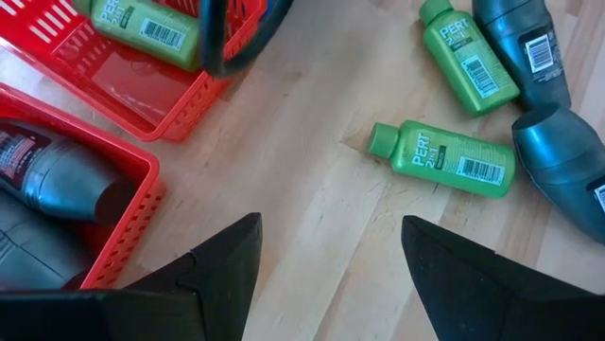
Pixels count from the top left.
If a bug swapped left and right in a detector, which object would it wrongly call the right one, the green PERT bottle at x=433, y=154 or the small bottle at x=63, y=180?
the small bottle

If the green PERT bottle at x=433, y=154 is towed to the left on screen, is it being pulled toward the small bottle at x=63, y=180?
yes

